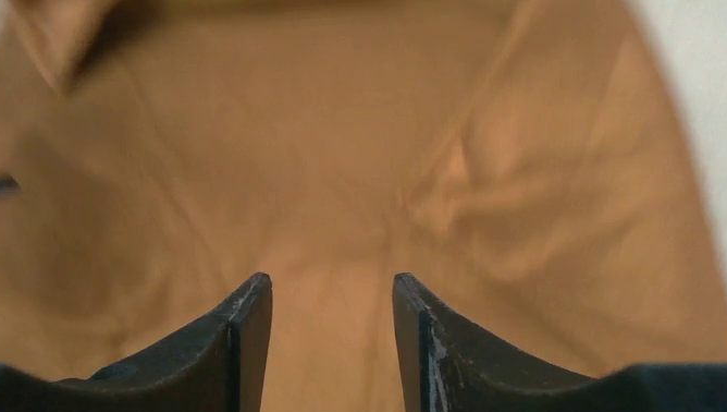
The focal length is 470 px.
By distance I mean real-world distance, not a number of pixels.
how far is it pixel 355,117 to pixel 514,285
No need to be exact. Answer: 11 centimetres
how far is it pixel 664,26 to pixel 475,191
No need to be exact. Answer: 10 centimetres
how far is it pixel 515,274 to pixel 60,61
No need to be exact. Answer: 30 centimetres
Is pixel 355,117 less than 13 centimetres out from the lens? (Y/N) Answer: N
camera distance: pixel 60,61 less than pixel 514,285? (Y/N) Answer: N
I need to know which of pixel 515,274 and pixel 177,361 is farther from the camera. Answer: pixel 515,274
